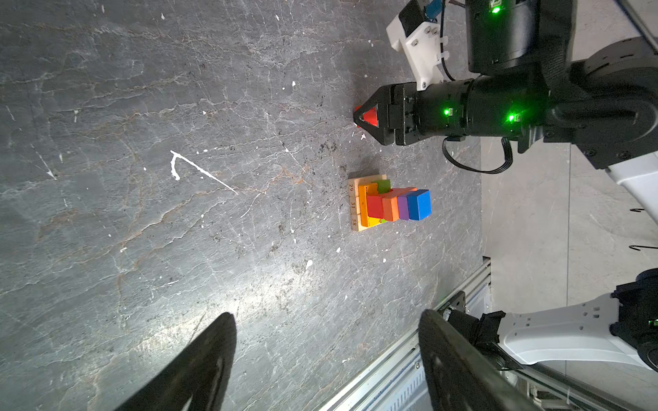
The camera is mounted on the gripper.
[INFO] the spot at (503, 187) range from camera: 686 millimetres
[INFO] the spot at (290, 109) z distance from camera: 283 millimetres
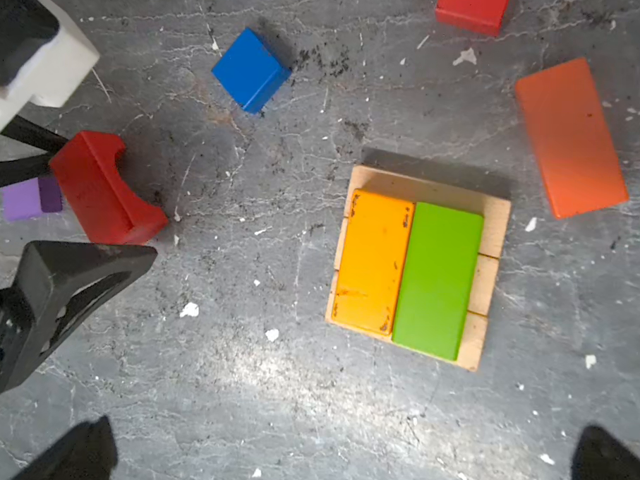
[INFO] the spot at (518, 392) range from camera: 229 millimetres
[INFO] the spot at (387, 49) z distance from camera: 230 millimetres
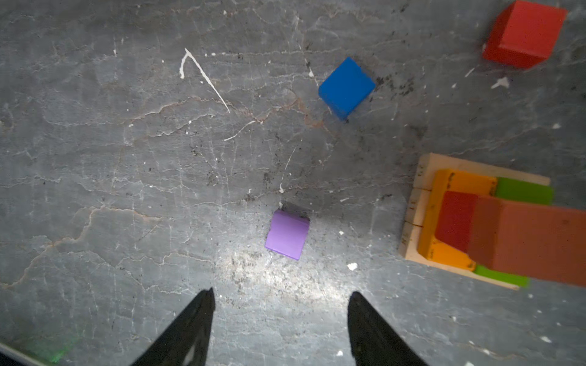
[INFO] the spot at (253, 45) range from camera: 178 millimetres
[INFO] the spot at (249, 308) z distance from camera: 187 millimetres
